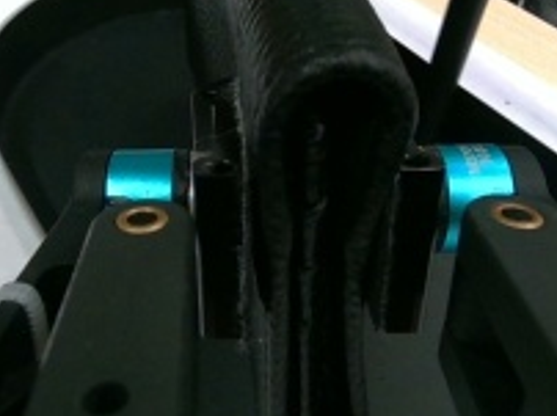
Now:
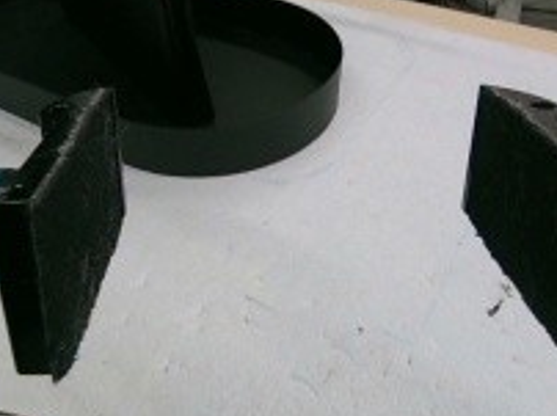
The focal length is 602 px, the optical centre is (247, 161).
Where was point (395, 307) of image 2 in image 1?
out of view
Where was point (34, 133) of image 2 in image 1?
hidden
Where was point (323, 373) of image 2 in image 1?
out of view
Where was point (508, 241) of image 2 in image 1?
on the gripper
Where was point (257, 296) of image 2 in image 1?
out of view
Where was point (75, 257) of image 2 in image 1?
on the gripper
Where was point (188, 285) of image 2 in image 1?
out of view
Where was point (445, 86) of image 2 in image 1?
out of view
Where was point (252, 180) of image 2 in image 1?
out of view
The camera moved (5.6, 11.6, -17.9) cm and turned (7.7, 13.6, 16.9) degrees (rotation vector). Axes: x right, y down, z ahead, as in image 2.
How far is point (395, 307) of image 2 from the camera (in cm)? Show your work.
In image 1: out of view, so can't triangulate
Depth by eye ≈ 23.4 cm
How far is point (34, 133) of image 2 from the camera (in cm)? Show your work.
In image 1: hidden, so can't triangulate
Depth by eye ≈ 33.2 cm
